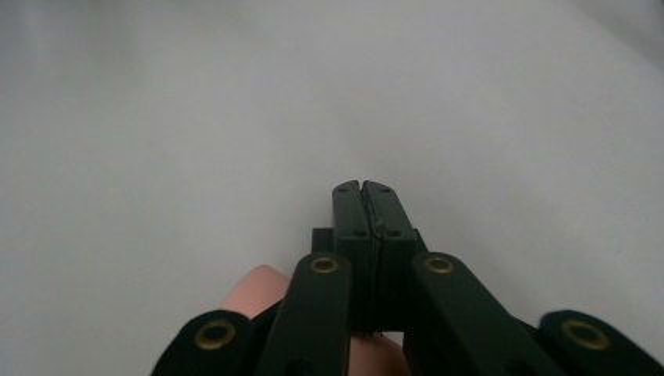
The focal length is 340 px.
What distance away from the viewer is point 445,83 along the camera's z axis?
0.140 metres

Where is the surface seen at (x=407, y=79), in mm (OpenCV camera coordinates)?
(32, -45, 141)

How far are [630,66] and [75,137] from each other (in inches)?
8.95

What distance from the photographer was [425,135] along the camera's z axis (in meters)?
0.129

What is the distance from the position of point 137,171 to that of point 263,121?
0.163ft

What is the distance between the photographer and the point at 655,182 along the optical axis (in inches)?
4.69

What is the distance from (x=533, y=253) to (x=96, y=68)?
18.5 centimetres

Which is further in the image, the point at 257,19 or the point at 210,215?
the point at 257,19

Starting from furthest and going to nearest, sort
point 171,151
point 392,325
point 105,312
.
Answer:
1. point 171,151
2. point 105,312
3. point 392,325

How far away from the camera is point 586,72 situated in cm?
14.2

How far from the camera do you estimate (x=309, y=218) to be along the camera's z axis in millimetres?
114

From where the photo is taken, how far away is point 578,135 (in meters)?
0.128

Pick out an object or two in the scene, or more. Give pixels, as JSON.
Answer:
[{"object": "pink handle", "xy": [251, 295]}]

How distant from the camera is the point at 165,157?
0.126 meters

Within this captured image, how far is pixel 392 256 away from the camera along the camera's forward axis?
7.4cm

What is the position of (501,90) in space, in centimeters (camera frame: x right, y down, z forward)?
(7.0, -4.0, 13.8)

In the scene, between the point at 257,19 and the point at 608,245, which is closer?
the point at 608,245

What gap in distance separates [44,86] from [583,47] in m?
0.231
